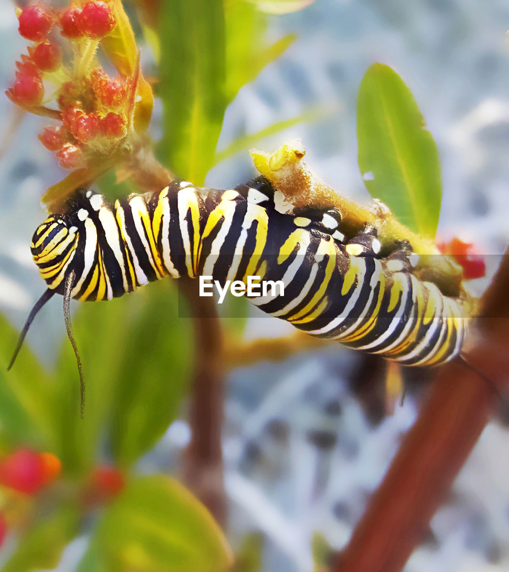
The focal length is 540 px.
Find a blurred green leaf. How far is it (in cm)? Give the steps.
Location: (150, 371)
Edges: (132, 462), (169, 280)
Apparent size = √((169 − 132)² + (462 − 280)²) = 186 px
Physical size ≈ 2.1 cm
Depth = focal length × physical size / apparent size = 540 × 2.1 / 186 = 6.1 cm
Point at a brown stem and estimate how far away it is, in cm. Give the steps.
Location: (205, 404)
Edges: (197, 281), (221, 524)
Apparent size = √((221 − 197)² + (524 − 281)²) = 244 px
Physical size ≈ 2.8 cm
Depth = focal length × physical size / apparent size = 540 × 2.8 / 244 = 6.2 cm
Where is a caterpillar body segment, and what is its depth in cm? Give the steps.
Location: (258, 249)
Edges: (48, 218), (464, 318)
Apparent size = √((464 − 48)² + (318 − 218)²) = 428 px
Physical size ≈ 4.0 cm
Depth = focal length × physical size / apparent size = 540 × 4.0 / 428 = 5.0 cm
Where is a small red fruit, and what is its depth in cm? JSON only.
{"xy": [465, 257], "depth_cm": 5.8}
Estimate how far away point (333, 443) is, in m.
0.07
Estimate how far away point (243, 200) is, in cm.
5.0
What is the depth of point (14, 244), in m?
0.06
